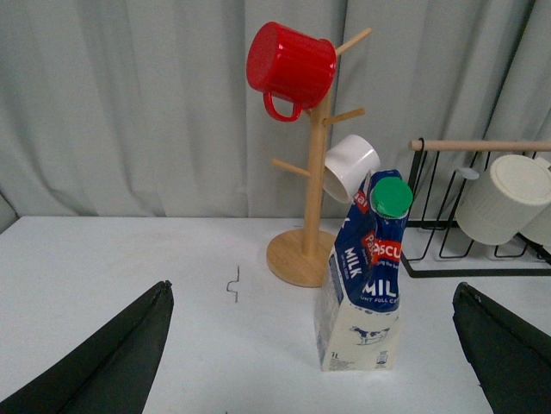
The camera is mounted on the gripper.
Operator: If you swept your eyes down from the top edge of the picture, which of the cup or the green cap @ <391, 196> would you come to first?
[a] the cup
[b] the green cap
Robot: [a]
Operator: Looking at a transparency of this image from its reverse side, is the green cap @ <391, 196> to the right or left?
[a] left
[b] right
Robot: [a]
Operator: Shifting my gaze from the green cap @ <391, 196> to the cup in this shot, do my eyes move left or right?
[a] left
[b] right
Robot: [a]
